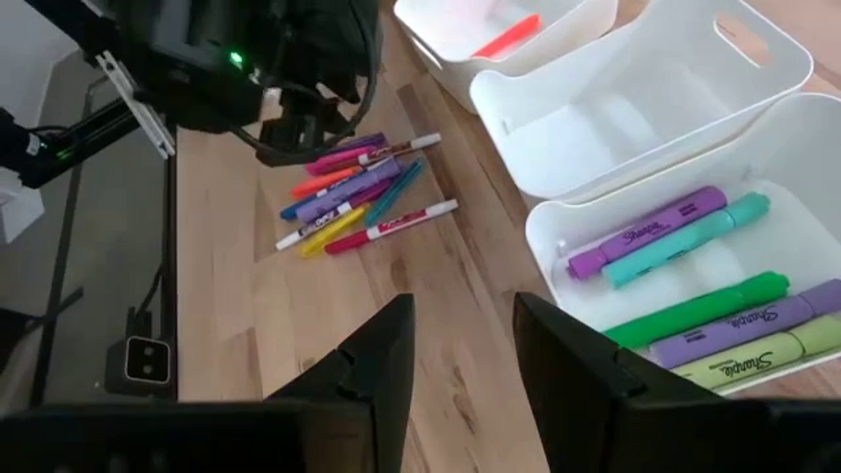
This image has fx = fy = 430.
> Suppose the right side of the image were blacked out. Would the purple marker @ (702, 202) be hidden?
Yes
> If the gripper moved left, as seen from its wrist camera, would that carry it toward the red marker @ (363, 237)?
Yes
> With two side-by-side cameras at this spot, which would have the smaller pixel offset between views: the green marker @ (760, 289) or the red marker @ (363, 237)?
The red marker
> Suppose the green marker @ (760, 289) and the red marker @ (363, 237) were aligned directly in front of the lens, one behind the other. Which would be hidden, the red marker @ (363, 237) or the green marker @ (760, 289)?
The red marker
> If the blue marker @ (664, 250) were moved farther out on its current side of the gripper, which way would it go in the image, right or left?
Right
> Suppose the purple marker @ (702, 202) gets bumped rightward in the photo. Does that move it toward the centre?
No
